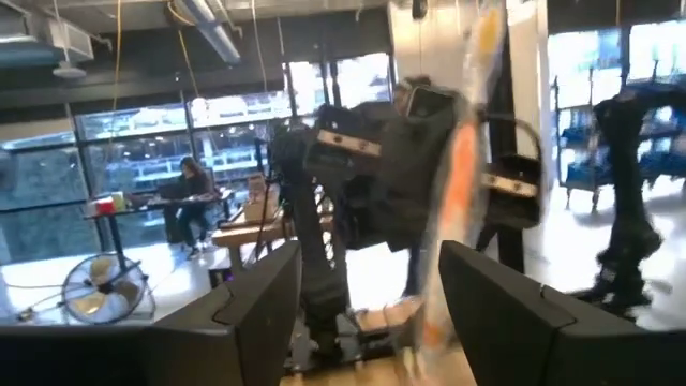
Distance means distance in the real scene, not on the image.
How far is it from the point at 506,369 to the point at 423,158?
168 millimetres

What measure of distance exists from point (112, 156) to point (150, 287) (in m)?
1.746

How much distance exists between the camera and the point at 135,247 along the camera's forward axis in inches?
154.83

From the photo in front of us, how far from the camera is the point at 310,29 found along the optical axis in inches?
165.72

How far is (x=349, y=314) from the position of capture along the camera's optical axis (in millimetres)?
673

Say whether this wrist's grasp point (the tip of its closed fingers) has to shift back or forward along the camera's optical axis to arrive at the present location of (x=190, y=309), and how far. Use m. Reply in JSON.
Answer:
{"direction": "back", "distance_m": 0.048}

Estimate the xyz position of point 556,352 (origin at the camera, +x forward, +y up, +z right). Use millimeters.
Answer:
(58, -26, 36)

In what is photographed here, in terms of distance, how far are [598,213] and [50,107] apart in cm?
633.9

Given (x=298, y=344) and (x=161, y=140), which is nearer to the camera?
(x=298, y=344)

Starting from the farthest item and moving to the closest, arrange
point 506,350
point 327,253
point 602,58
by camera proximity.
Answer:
point 602,58, point 327,253, point 506,350

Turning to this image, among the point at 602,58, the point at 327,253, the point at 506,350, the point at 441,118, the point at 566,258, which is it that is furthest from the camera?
the point at 602,58

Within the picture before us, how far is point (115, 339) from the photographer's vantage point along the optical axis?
34 millimetres

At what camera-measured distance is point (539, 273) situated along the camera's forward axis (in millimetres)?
2645

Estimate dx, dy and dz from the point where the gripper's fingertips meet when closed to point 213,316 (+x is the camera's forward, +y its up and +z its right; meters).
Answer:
(-0.050, -0.002, -0.033)

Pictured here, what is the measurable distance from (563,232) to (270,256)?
4.019m

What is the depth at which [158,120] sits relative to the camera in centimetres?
401.2

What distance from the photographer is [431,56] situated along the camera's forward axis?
4.218 m

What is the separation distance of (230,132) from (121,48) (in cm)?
153.1

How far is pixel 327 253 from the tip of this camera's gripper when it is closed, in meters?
0.502

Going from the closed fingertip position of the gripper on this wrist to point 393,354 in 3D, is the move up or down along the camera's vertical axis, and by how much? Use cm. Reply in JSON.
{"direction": "down", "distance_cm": 26.7}

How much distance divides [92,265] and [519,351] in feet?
12.190

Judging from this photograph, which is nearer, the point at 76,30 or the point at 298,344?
the point at 298,344

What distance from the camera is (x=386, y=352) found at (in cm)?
62.7

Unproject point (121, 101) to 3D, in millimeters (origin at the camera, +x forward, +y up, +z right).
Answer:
(3969, 1095, -2581)

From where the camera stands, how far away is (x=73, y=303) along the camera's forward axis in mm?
2778

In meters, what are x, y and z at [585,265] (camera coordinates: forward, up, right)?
(2.659, -0.535, 1.861)

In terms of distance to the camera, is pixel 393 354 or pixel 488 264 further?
pixel 393 354
